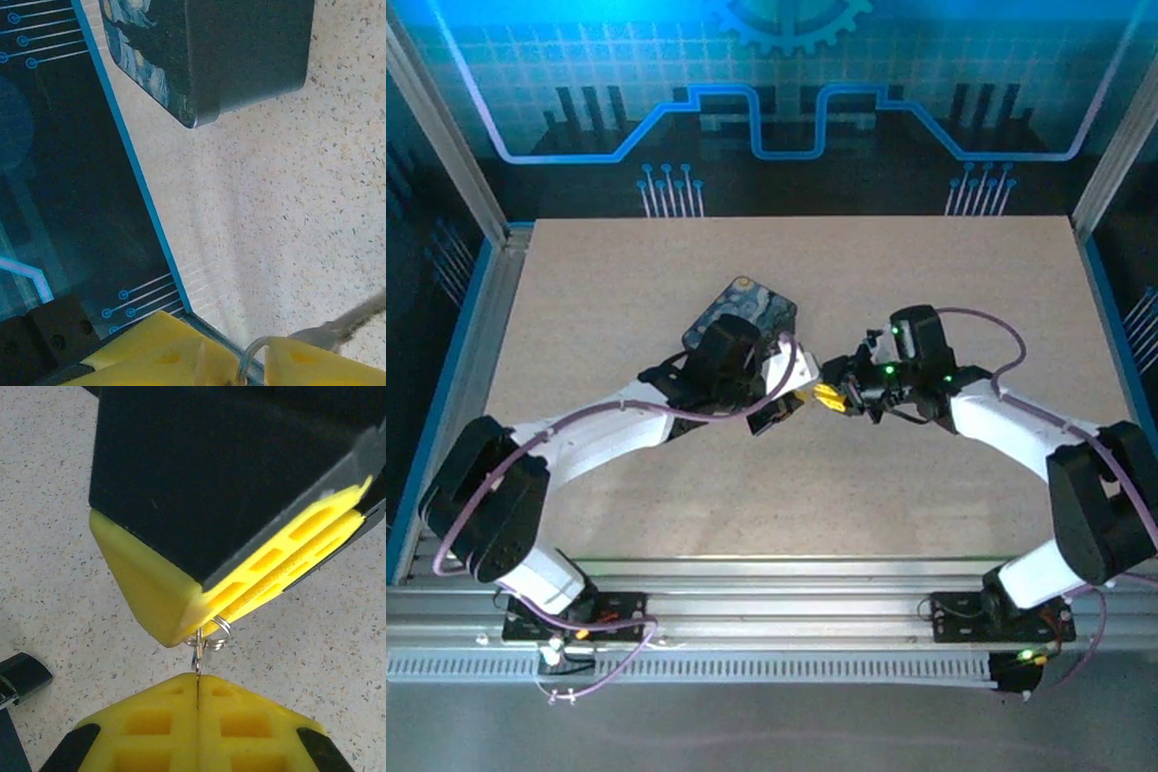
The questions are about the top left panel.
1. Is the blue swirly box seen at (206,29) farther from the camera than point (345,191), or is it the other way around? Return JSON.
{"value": "point (345,191)"}
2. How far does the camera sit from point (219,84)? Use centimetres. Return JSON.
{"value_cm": 19.8}
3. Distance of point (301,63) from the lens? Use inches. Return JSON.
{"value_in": 8.6}
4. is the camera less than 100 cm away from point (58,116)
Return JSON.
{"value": true}
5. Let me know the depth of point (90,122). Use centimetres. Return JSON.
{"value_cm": 73.0}
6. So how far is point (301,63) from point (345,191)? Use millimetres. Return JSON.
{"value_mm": 77}
